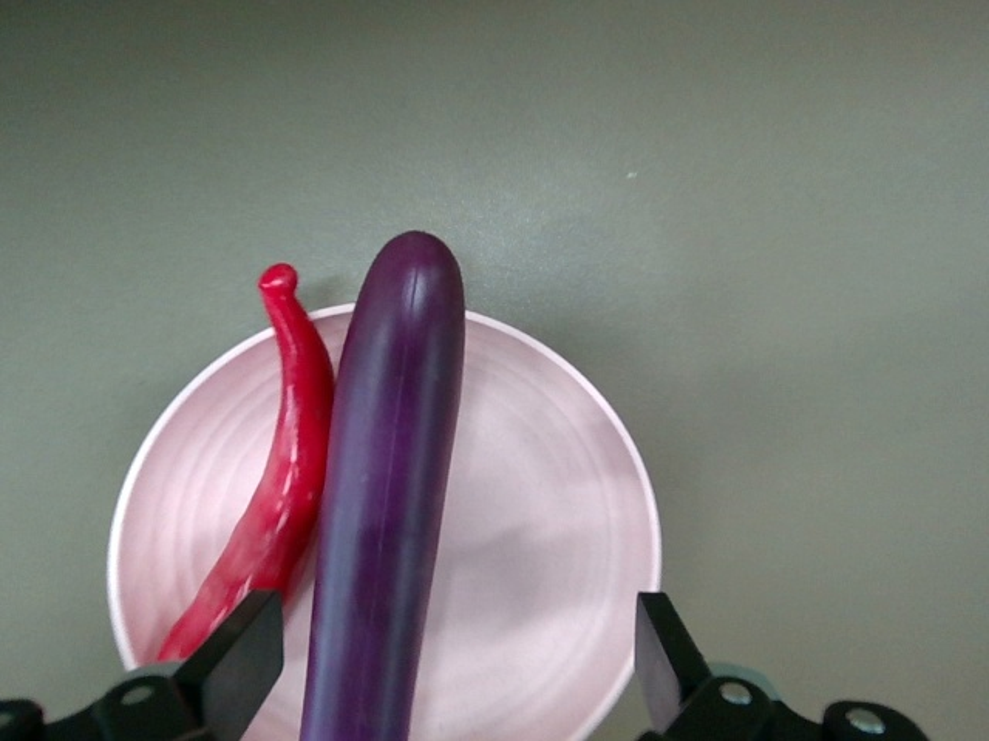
would 5 inches of forward travel leave the gripper short of the pink plate at x=540, y=510
=> No
Across and up/down, how far is the pink plate at x=540, y=510 from where the TCP is pointing?
=> 1.0 inches right and 0.1 inches up
